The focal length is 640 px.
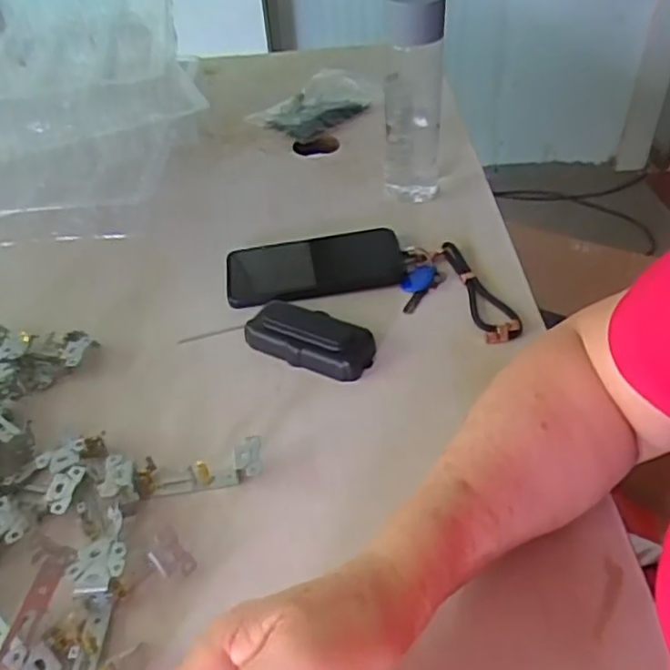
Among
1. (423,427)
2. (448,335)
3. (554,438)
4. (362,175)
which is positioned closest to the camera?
(554,438)

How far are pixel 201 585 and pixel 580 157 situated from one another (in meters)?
2.400

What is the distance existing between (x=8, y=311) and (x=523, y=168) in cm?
205.5

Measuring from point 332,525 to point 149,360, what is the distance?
0.221 m

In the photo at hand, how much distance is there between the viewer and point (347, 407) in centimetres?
49.0

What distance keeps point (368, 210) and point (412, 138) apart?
9.2 cm

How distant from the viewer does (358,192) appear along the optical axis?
28.80 inches

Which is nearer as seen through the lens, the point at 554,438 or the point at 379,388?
the point at 554,438

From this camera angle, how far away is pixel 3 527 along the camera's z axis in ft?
1.325

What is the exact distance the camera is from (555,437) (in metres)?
0.367

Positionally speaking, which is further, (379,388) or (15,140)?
(15,140)

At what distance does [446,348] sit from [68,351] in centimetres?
31.0

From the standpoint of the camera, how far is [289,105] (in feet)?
2.937

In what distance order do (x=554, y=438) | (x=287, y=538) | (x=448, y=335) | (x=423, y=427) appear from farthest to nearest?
(x=448, y=335) → (x=423, y=427) → (x=287, y=538) → (x=554, y=438)

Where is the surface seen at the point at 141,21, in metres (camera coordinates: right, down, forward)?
(-0.220, -0.357, 0.725)

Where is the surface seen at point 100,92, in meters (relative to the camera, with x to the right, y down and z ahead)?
(-0.201, -0.208, 0.547)

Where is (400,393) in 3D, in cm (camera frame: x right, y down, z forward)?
(5.1, 4.6, 50.0)

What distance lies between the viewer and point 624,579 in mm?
374

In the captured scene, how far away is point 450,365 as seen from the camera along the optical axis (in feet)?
1.701

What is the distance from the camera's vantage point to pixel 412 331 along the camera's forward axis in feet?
1.785

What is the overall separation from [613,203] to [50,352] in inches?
85.83

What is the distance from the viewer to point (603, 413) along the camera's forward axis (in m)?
0.383

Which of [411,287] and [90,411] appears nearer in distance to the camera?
[90,411]
